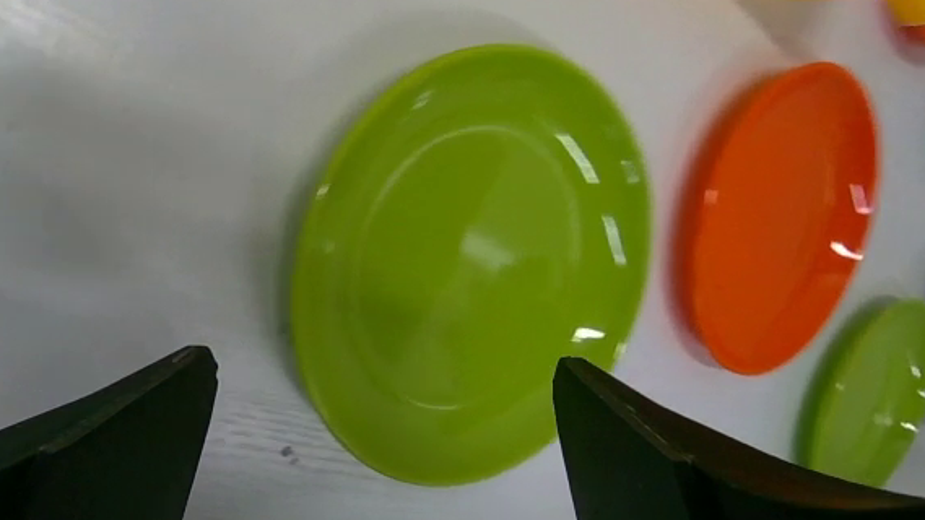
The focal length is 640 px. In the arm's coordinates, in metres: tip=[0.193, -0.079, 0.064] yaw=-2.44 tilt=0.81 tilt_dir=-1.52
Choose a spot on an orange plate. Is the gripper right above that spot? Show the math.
Orange plate: at (776, 210)
Where the gripper would land: (303, 316)
Error right in the image ~ 0.250 m
Error up in the image ~ 0.012 m
Image right, in the arm's axes = (cos(yaw), sin(yaw)) = (cos(-2.44), sin(-2.44)) = (-0.764, -0.645)
Image up, in the arm's axes = (-sin(yaw), cos(yaw)) = (0.645, -0.764)
Move = error right * image right + error up * image up = 0.250 * (-0.764, -0.645) + 0.012 * (0.645, -0.764) = (-0.183, -0.170) m
Goal = tip + move = (0.193, -0.079) + (-0.183, -0.170) = (0.010, -0.249) m
Distance to move = sqrt((-0.183)**2 + (-0.170)**2) = 0.250 m
Lined up (within 0.02 m)? 0.250 >= 0.02, so no
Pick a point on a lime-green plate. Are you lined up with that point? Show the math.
Lime-green plate: at (473, 246)
Where the gripper would land: (303, 316)
Error right in the image ~ 0.065 m
Error up in the image ~ 0.013 m
Image right, in the arm's axes = (cos(yaw), sin(yaw)) = (cos(-2.44), sin(-2.44)) = (-0.764, -0.645)
Image up, in the arm's axes = (-sin(yaw), cos(yaw)) = (0.645, -0.764)
Move = error right * image right + error up * image up = 0.065 * (-0.764, -0.645) + 0.013 * (0.645, -0.764) = (-0.041, -0.052) m
Goal = tip + move = (0.193, -0.079) + (-0.041, -0.052) = (0.152, -0.131) m
Distance to move = sqrt((-0.041)**2 + (-0.052)**2) = 0.066 m
Lined up (within 0.02 m)? 0.066 >= 0.02, so no
